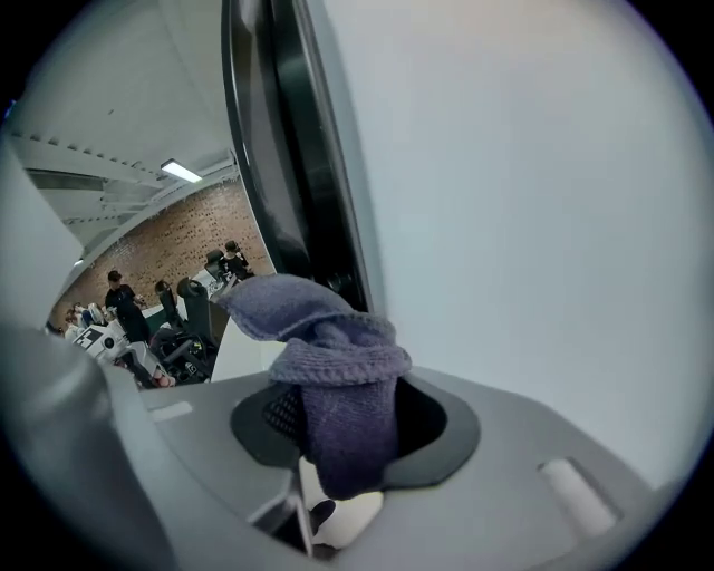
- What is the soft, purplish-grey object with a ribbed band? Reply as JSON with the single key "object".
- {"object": "knitted sock"}
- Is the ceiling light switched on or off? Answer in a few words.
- Switched on
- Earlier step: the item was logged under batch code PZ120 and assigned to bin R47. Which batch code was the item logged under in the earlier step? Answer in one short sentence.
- The item was logged under batch code PZ120.
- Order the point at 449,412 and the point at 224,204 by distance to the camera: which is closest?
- the point at 449,412
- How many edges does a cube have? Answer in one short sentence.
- A cube has 12 edges.
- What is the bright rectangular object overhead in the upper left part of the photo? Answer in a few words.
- A ceiling light
